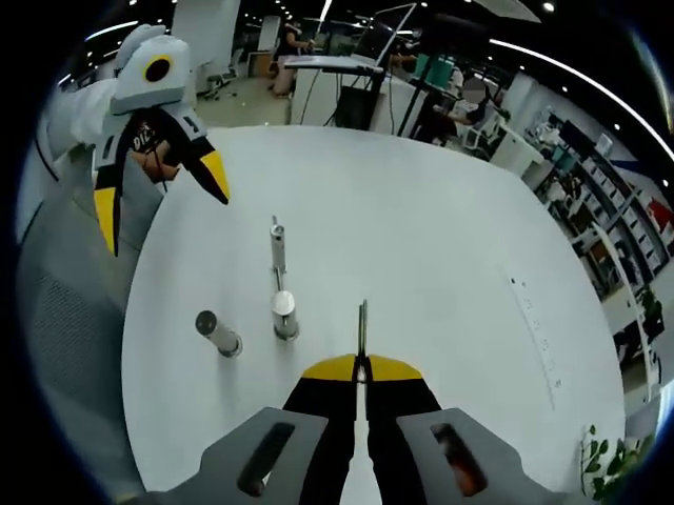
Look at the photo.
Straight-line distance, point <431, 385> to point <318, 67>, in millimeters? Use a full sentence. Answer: From point <431, 385> to point <318, 67> it is 690 millimeters.
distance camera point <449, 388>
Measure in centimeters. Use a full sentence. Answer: The depth of point <449, 388> is 19.9 centimeters.
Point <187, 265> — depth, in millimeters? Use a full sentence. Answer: The z-distance from the camera to point <187, 265> is 218 millimeters.
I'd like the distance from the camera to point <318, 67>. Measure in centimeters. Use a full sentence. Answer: Along the camera's viewing axis, point <318, 67> is 42.2 centimeters out.
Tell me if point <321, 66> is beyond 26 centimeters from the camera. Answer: yep
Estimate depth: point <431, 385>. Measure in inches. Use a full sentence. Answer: Point <431, 385> lies at roughly 7.9 inches from the camera.
